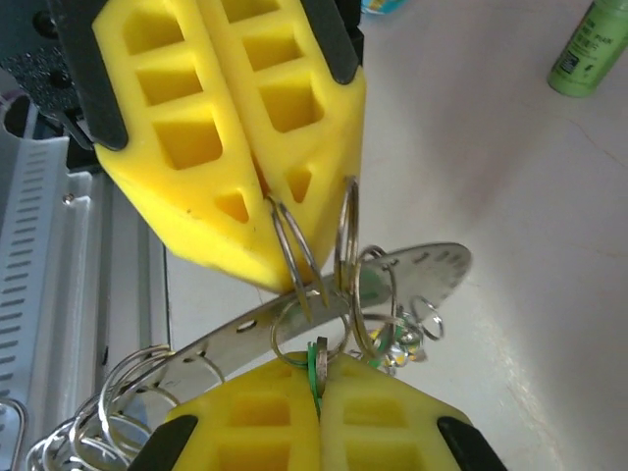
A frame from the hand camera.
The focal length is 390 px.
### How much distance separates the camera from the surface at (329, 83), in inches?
2.8 in

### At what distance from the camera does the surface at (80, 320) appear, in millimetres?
277 mm

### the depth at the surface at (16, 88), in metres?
0.405 m

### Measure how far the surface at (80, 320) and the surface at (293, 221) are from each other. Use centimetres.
27.5 cm

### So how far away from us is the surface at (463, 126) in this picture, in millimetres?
384 mm

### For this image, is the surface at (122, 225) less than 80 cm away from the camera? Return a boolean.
true

